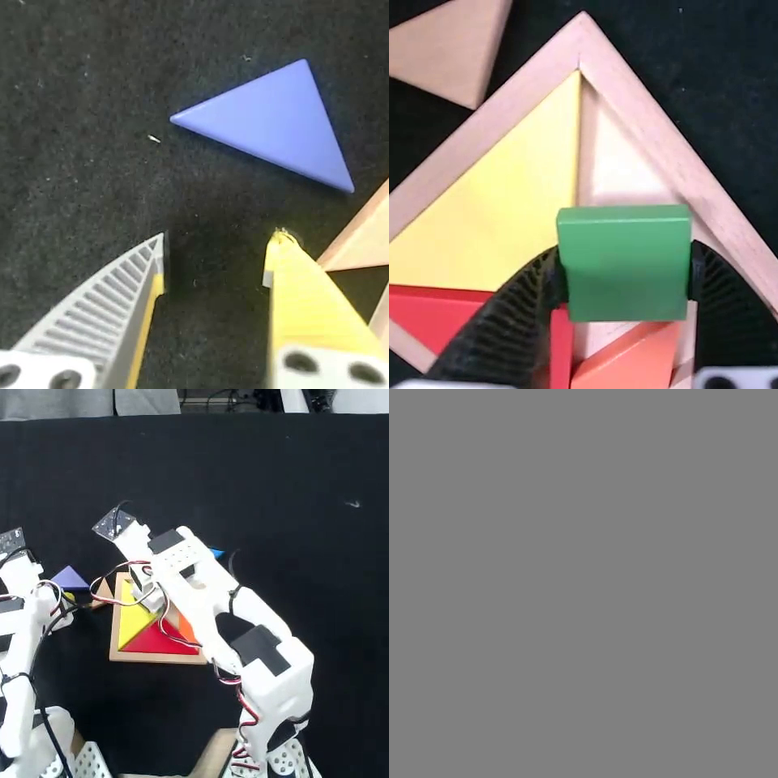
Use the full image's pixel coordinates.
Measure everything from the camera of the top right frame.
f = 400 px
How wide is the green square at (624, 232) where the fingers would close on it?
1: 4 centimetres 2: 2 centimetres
1
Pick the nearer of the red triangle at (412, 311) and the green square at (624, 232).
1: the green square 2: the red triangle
1
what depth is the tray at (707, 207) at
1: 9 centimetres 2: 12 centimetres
2
